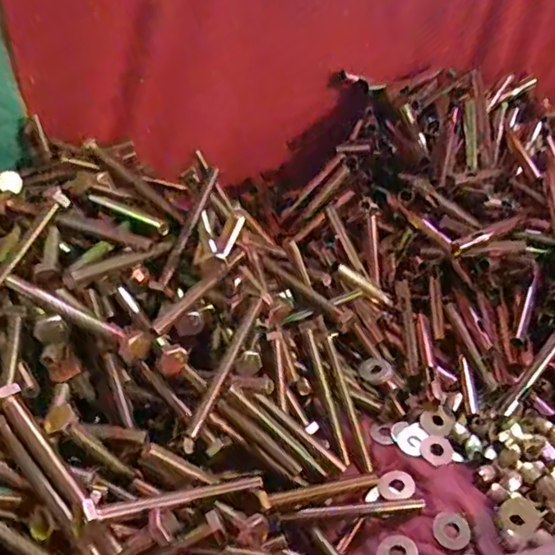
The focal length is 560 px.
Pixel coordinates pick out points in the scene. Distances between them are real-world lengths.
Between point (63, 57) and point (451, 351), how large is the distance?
38.4 cm

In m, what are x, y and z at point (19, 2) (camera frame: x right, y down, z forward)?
(-0.183, -0.194, 0.454)

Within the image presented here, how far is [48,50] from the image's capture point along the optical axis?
47.6 cm

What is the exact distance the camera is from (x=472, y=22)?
0.546 m

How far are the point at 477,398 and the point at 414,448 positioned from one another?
0.216 ft

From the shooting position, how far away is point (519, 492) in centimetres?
34.6

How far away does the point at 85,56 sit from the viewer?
484 millimetres

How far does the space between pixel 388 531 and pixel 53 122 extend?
41.7cm

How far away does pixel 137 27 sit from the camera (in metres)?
0.482

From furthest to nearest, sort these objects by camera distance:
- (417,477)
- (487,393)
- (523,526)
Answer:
(487,393) → (417,477) → (523,526)

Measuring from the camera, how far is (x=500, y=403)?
401 mm

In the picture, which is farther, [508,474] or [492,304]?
[492,304]

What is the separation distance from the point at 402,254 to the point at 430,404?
0.427 feet

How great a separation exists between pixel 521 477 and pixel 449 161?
10.21 inches

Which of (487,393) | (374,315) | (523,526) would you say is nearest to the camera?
(523,526)

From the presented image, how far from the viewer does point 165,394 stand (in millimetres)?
343

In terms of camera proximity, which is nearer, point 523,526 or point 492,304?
point 523,526

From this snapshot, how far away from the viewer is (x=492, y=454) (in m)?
0.372

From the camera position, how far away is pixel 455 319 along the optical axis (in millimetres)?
450

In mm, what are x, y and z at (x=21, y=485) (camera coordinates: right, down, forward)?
(-127, 106, 284)

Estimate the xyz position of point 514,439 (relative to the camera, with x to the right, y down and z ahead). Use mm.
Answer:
(170, 116, 378)

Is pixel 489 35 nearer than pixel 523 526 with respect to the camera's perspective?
No

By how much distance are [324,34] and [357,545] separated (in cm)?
43.2
